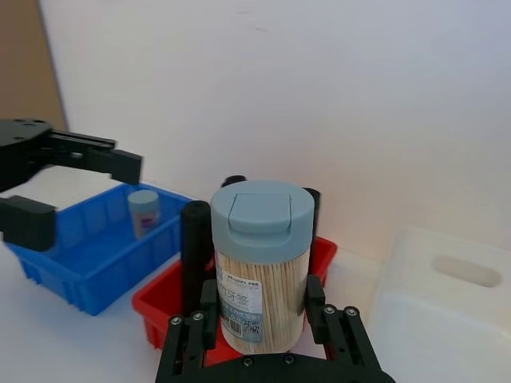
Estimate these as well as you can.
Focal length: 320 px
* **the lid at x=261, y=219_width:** 0.043 meters
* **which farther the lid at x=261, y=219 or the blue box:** The blue box
